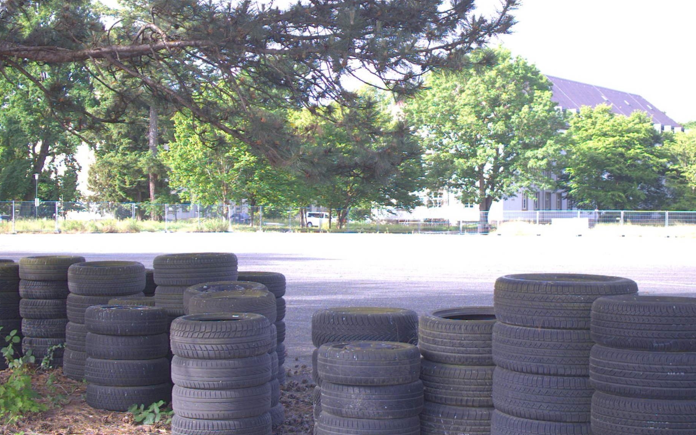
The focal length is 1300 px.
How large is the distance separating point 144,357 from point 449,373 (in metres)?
2.94

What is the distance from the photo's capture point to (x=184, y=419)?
9.15 meters

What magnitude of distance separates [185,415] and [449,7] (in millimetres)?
4356

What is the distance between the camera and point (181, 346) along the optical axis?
795 cm

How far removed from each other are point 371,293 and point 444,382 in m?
15.7

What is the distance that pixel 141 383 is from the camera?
9.29 meters

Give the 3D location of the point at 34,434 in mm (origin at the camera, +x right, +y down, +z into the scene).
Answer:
(-2097, 1439, 8706)

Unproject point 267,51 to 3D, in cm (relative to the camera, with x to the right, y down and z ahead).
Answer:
(-62, -129, 1015)

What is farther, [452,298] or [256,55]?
[452,298]

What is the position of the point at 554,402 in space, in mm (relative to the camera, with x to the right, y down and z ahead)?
(1018, 905, 6446)

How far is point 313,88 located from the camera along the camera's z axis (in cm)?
1044

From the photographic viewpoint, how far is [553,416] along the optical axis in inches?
253

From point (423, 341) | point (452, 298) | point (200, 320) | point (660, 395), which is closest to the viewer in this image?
point (660, 395)

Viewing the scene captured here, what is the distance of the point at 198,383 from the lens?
7900mm

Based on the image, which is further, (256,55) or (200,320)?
(256,55)

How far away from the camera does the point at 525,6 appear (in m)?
9.97

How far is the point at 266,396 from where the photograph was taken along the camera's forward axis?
804 cm

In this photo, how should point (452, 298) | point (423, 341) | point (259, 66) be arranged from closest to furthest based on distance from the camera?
point (423, 341)
point (259, 66)
point (452, 298)

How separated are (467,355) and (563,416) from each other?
81 centimetres

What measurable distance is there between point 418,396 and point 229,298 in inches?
94.1

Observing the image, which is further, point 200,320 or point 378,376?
point 200,320

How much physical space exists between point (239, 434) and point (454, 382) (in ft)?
4.95

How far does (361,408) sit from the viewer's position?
692cm
